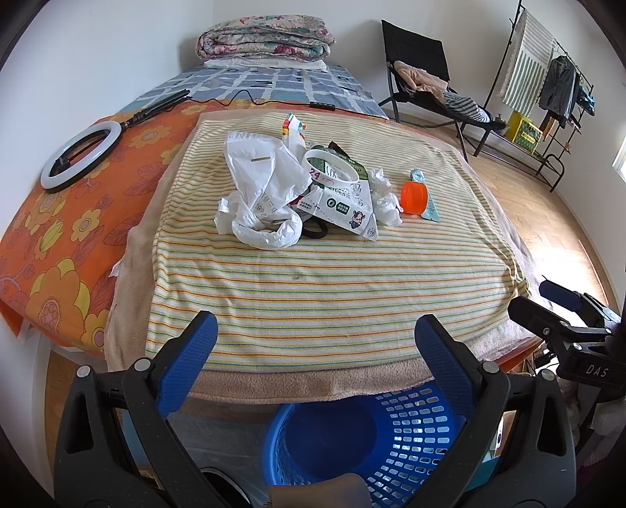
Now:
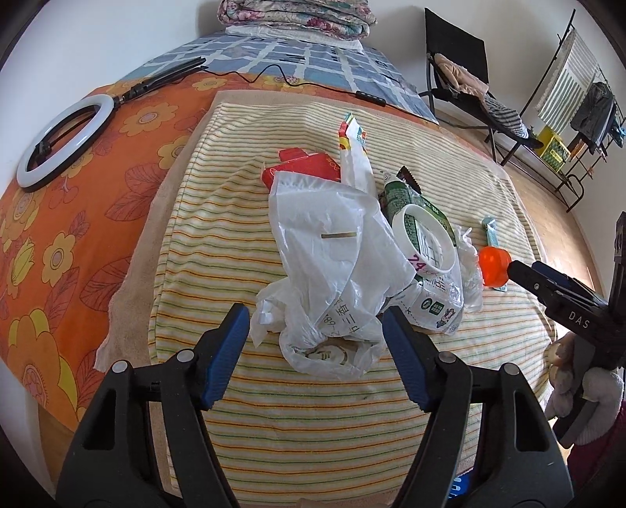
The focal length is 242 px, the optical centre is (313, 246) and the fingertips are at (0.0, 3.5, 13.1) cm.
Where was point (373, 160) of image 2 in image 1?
[312, 143]
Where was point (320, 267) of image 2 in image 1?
[251, 176]
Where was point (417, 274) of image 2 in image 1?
[315, 180]
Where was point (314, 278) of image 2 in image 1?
[249, 183]
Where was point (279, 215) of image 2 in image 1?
[228, 151]
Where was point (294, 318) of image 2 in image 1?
[239, 208]
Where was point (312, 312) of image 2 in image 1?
[249, 203]
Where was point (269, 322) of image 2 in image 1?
[225, 211]
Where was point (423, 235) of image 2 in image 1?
[333, 170]
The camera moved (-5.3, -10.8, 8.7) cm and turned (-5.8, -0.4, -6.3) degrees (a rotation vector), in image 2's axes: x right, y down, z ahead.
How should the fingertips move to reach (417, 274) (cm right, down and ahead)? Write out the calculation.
In image 1: (315, 180)
Lens distortion: small
Corrected for the turn = (315, 180) rotated by (5.8, 0.4, 6.3) degrees = (326, 154)
Shift in y = 154 - 274 = -120 px
Pixels from centre = 154 - 246 = -92 px
Depth = (focal length · move down - pixels from centre · move ahead) / shift = (242 · (-10.8) - (-92) · 8.7) / (-120) = (-2613.6 - (-800.4)) / (-120) = -1813.2 / (-120) = 15.1 cm
Right of the camera ≈ 6.9 cm
Down from the camera ≈ 1.8 cm
Offset = (right, down, depth) - fingertips = (6.9, 1.8, 15.1) - (0.0, 3.5, 13.1) = (6.9, -1.7, 2.0) cm
Between the fingers? no
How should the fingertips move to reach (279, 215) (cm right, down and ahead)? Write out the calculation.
In image 1: (228, 151)
Lens distortion: too large to triangulate
Depth ≈ 11.7 cm
Right of the camera = (x - centre x) · depth / focal length = (279 - 313) · 11.7 / 242 = -1.6 cm
Down from the camera = (y - centre y) · depth / focal length = (215 - 246) · 11.7 / 242 = -1.5 cm
Offset = (right, down, depth) - fingertips = (-1.6, -1.5, 11.7) - (0.0, 3.5, 13.1) = (-1.6, -5.0, -1.4) cm
Between the fingers? no
